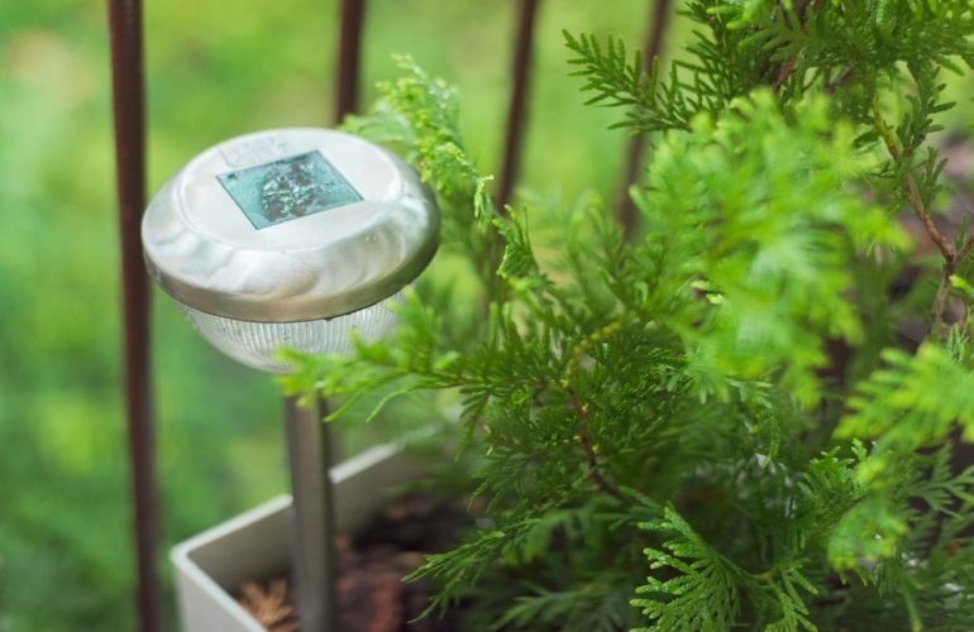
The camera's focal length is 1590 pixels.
- Depth to the ribbed plastic shade, please.
- 25.3 inches
